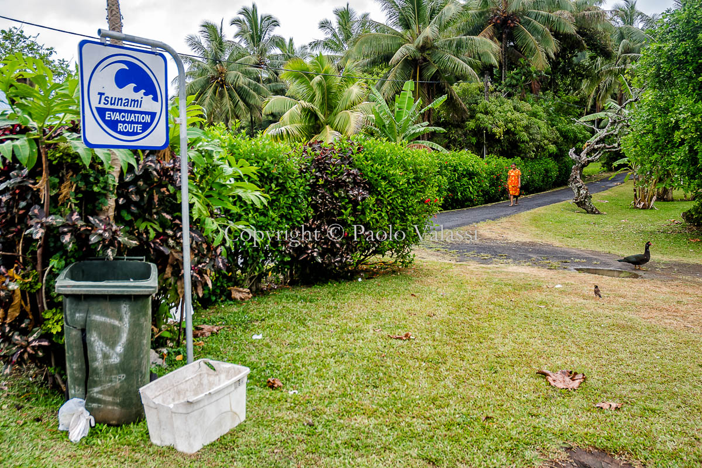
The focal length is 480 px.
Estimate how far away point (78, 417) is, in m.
3.086
